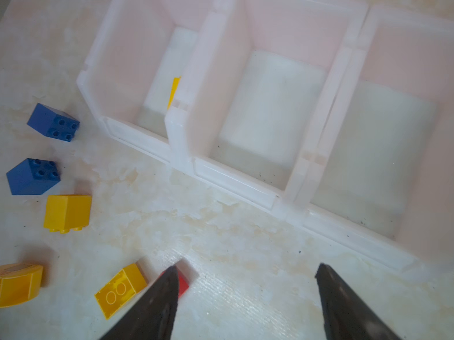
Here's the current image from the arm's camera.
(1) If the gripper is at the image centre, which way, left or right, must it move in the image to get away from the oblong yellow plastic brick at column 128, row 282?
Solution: right
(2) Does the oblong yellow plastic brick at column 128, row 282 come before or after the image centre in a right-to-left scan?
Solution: after
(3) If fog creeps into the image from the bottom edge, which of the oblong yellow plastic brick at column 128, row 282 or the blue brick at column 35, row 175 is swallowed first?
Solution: the oblong yellow plastic brick
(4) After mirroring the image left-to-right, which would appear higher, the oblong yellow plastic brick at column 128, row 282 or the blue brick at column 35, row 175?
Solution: the blue brick
